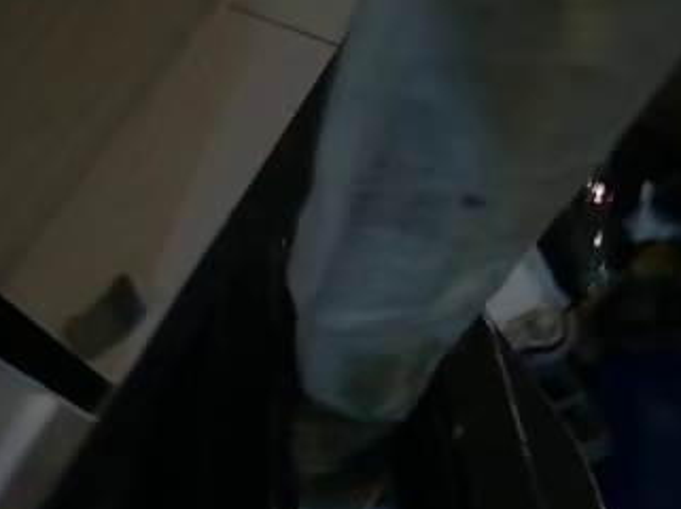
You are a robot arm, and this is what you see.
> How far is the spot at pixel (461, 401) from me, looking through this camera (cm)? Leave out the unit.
7.4
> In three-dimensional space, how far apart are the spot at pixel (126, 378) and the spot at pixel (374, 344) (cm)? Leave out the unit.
67.5
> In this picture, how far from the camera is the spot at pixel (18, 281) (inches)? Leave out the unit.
28.9
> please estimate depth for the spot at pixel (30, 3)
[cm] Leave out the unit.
81.6
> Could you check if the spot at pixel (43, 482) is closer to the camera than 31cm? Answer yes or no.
No
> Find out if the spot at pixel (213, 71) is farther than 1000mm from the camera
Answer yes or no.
No
